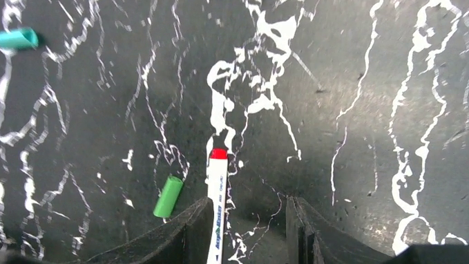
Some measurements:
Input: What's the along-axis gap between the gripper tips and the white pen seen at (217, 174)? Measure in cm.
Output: approximately 5.1 centimetres
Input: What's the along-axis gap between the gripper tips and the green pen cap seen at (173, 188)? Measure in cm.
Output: approximately 5.0 centimetres
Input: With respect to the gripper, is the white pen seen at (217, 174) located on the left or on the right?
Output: left
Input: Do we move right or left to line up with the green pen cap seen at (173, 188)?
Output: left
